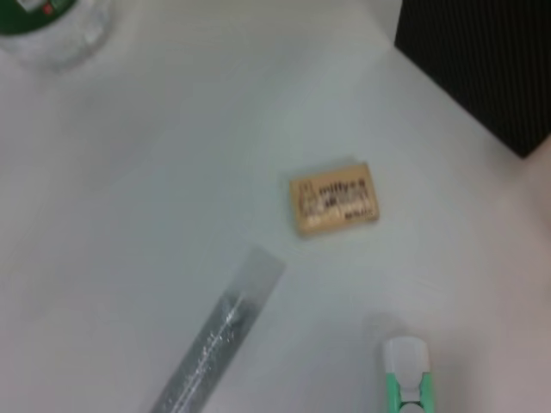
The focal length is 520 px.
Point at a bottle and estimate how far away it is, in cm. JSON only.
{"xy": [48, 33], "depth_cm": 20.7}
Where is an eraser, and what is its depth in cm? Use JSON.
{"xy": [333, 200], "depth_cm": 19.2}
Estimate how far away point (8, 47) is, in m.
0.214
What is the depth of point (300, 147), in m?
0.215
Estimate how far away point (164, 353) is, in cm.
19.6
